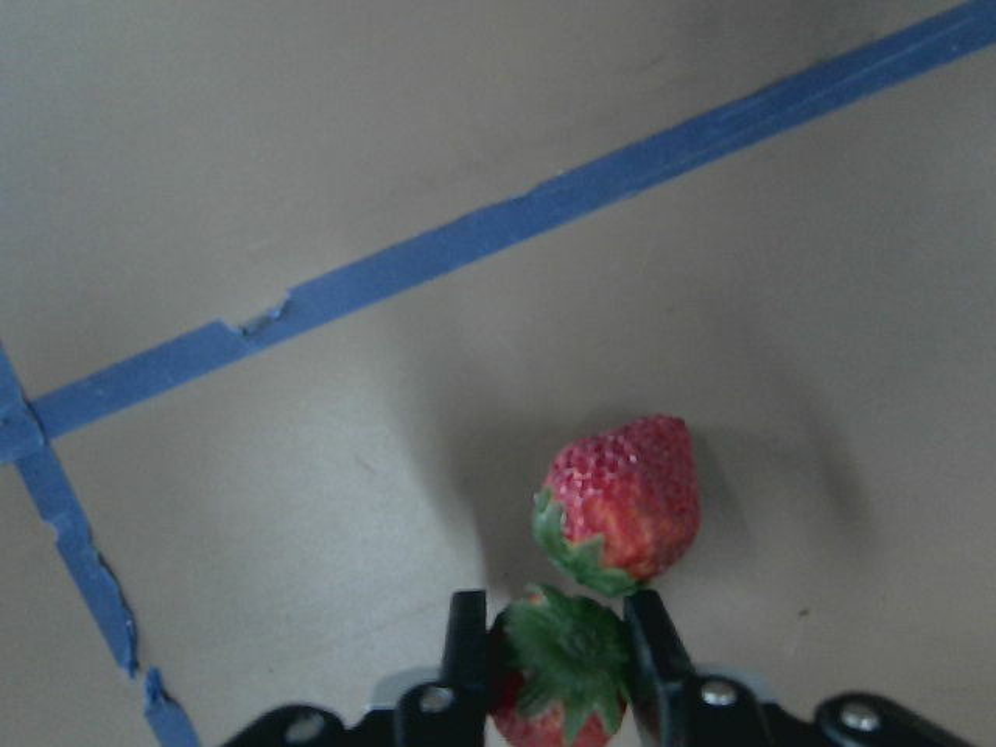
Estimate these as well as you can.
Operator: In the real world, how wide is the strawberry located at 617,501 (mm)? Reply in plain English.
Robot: Something like 35 millimetres.
